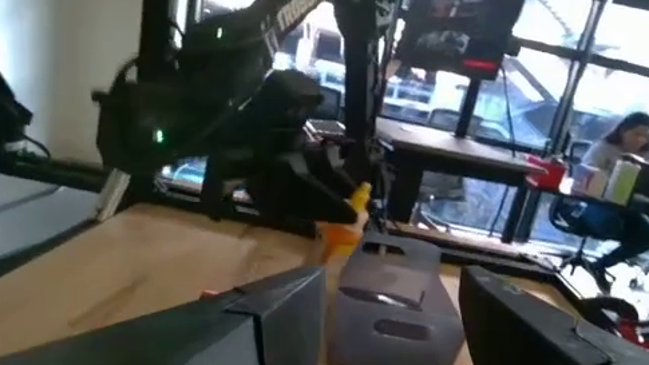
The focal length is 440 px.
Query: Gripper needs to go left or right to reach the yellow bottle located at (341, 234)?
Result: In the photo, the yellow bottle located at (341, 234) is found to the left of the gripper.
Query: If we only count the gripper's forward direction, how far is the yellow bottle located at (341, 234) from the fingertips? No need to be exact.
Result: Along the tool axis, the yellow bottle located at (341, 234) sits beyond the tool tip by 0.25 m.
